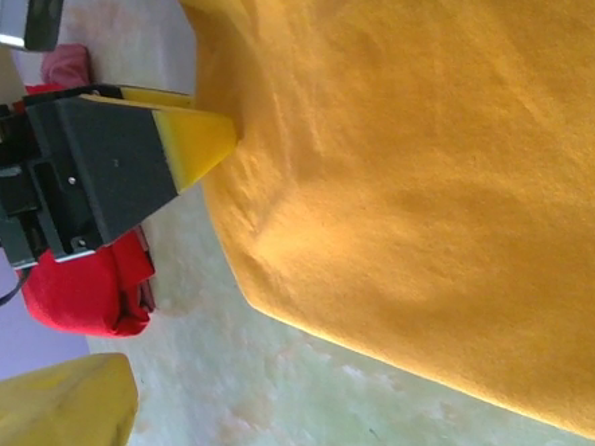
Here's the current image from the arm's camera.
If I want the jaws centered on the cloth located at 500,113 vertically in the wrist view, how far up or down do I go, in cm? Round it.
up: 2 cm
What left-right shift would put the TCP in line with the cloth located at 500,113, in cm? Round it.
right: 4 cm
Would the gripper still be short of the cloth located at 500,113 after advancing 4 cm in the direction it points? Reply YES or NO.
YES
